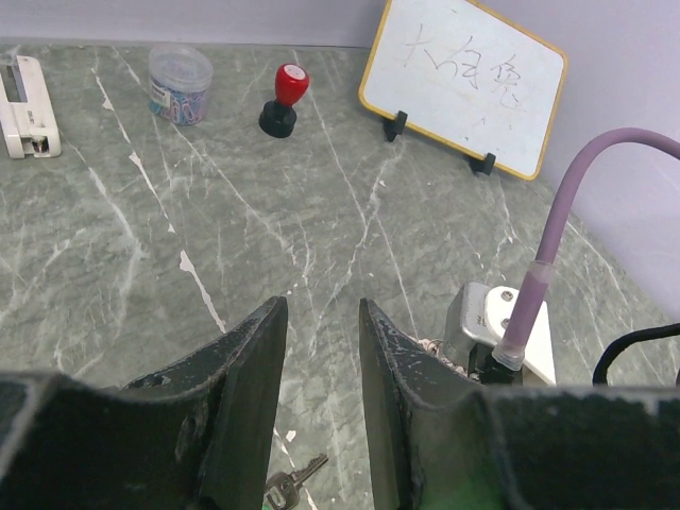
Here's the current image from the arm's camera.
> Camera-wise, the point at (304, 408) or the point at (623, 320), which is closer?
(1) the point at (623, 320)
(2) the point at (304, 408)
(2)
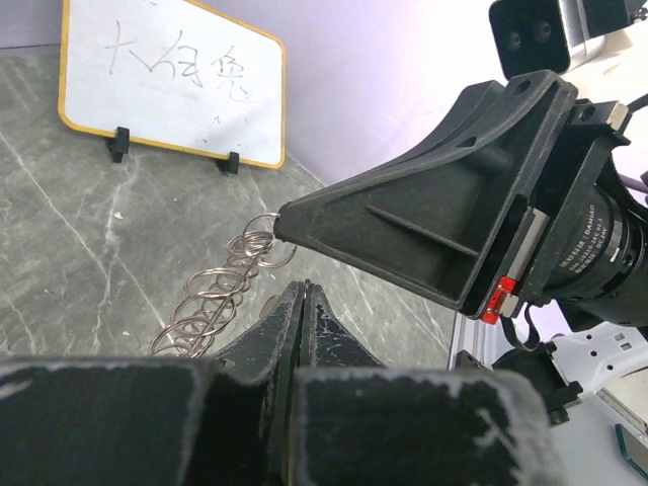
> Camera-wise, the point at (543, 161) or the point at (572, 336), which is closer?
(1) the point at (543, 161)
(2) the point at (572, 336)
(1)
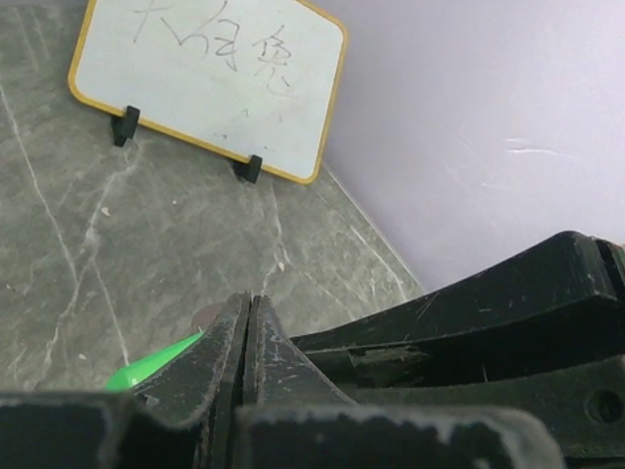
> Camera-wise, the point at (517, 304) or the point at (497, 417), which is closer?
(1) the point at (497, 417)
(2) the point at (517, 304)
(1)
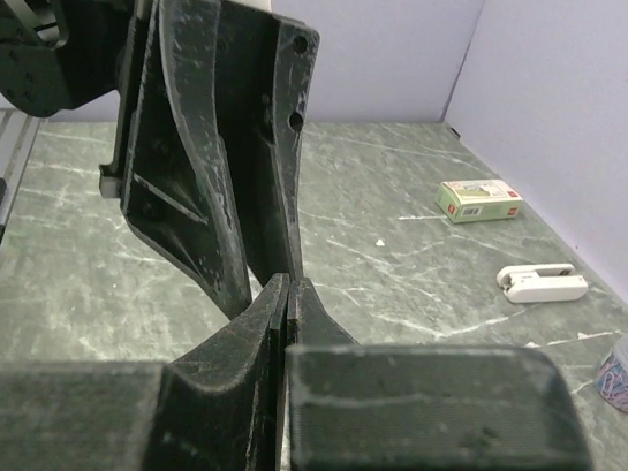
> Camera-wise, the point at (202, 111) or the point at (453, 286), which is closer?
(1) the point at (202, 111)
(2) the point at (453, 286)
(1)
